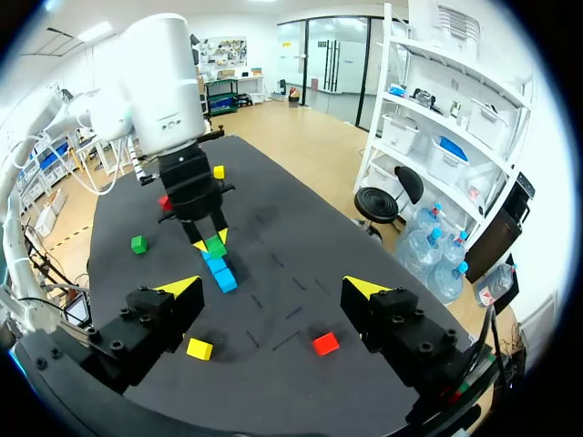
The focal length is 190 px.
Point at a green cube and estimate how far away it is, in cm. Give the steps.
Location: (215, 246)
Endpoints: (210, 237), (220, 257)
Apparent size = √((220 - 210)² + (257 - 237)²) = 22 px
Actual size ≈ 4.1 cm
Depth = focal length · actual size / apparent size = 190 · 4.1 / 22 = 35.4 cm
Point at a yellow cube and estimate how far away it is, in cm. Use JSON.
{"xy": [199, 350], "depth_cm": 22.2}
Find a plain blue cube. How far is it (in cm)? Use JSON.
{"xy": [225, 279], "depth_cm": 31.9}
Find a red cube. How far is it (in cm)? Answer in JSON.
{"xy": [326, 343], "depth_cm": 23.8}
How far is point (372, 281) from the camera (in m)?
0.34
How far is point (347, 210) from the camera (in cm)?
155.3
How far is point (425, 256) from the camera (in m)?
0.79
